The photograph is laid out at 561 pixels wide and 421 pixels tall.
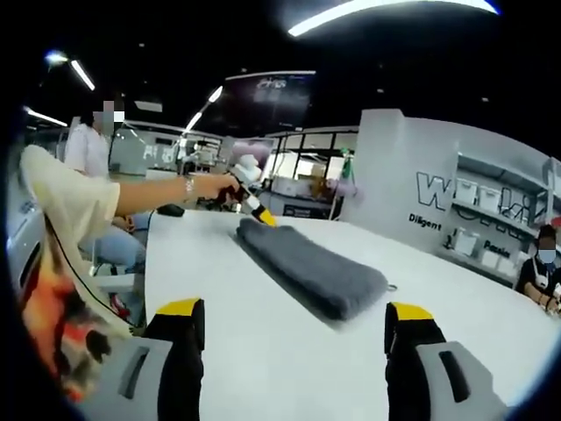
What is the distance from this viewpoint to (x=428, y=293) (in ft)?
1.127

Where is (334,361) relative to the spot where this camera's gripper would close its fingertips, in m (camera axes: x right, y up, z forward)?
(0.036, -0.099, 0.025)

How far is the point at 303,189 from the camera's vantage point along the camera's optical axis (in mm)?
2826

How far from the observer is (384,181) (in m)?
2.523

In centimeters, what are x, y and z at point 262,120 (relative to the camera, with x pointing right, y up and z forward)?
(-14.0, 49.0, 82.3)

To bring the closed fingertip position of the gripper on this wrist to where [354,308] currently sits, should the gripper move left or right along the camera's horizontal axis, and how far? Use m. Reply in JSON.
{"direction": "right", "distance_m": 0.073}

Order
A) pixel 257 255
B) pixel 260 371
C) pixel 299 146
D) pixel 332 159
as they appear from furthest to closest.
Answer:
pixel 299 146 > pixel 332 159 > pixel 257 255 > pixel 260 371

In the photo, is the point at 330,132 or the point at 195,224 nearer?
the point at 195,224

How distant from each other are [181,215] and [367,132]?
3.010 metres

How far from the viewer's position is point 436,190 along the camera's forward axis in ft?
6.523

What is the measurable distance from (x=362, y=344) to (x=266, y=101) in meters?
0.994

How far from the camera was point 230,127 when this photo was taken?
906 millimetres

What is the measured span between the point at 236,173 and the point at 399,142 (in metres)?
2.827

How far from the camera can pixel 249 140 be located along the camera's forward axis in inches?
37.59

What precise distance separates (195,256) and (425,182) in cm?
283.2

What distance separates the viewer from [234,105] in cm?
86.7

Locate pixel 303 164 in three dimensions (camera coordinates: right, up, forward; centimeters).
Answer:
(33.3, 140.0, 460.1)

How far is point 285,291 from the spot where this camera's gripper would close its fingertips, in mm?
169

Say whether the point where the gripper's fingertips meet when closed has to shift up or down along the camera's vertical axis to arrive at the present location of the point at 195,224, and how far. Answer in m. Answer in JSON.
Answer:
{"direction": "up", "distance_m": 0.041}

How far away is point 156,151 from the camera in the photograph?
4.546 m

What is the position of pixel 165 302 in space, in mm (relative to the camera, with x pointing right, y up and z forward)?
(-156, -103, 175)

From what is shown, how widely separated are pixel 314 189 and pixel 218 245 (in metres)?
2.688

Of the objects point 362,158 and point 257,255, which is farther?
point 362,158

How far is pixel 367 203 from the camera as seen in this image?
2.703 m

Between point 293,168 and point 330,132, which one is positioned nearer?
point 330,132

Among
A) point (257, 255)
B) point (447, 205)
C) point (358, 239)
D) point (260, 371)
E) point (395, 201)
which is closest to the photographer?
point (260, 371)

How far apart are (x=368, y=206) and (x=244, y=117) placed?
2364 mm
